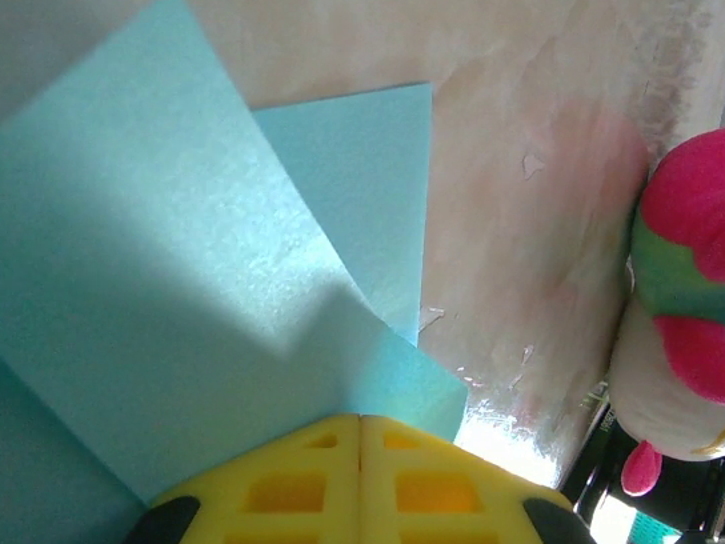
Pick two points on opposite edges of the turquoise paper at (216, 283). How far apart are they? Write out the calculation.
Actual span ≈ 3.8 cm
Edges: (48, 406), (311, 214)
Span in pixels = √((311 - 48)² + (406 - 214)²) = 326 px
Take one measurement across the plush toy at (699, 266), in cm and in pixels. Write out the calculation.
Actual span ≈ 16.8 cm
Edges: (699, 136), (699, 459)
Span in pixels = 459 - 136 = 323 px
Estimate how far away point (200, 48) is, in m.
0.05
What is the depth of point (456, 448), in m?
0.08
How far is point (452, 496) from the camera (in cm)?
7.3
